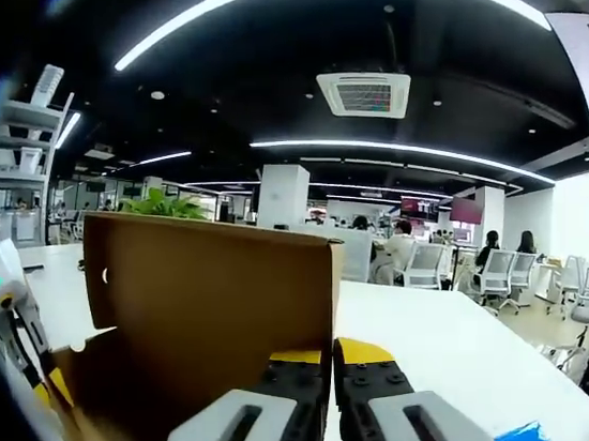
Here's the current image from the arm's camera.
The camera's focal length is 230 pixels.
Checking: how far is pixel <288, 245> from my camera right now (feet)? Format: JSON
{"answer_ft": 0.4}
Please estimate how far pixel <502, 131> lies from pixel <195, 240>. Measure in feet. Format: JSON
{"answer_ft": 13.2}
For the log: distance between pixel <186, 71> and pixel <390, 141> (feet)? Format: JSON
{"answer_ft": 11.3}
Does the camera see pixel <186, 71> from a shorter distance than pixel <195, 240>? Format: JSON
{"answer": false}
